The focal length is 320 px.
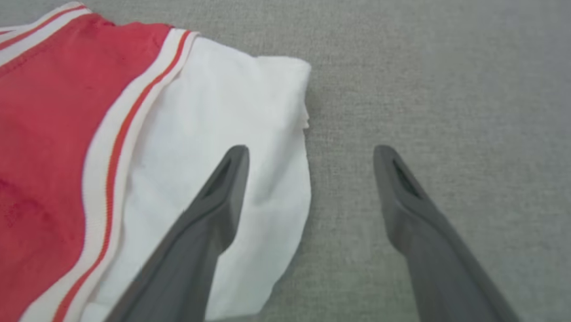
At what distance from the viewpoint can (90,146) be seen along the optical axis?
0.498ft

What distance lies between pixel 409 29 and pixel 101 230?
20.2cm

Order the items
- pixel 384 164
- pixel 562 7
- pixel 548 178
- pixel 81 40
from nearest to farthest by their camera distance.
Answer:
pixel 384 164
pixel 548 178
pixel 81 40
pixel 562 7

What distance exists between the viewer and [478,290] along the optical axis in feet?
0.20

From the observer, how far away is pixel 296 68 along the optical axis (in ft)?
0.52

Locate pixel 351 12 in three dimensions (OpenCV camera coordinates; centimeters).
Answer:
(4.5, -10.1, 20.7)

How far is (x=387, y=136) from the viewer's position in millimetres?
162

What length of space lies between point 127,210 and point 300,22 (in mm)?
149

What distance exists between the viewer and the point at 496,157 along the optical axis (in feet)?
0.50

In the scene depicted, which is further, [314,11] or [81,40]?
[314,11]

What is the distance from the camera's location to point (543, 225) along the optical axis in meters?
0.14

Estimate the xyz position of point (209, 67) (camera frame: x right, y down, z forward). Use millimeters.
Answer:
(-41, -50, 170)

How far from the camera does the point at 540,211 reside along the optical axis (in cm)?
13.9

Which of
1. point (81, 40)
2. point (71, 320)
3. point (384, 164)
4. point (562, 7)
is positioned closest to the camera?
point (384, 164)

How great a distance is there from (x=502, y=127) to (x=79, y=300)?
0.21 metres

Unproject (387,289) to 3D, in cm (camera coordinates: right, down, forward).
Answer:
(4.2, 5.2, 13.1)

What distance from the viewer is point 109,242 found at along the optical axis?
13.5cm

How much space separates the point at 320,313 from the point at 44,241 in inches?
4.55

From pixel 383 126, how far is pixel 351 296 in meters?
0.08

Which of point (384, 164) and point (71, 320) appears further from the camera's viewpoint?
point (71, 320)

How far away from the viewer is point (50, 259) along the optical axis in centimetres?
13.2

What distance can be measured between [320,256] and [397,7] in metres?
0.17
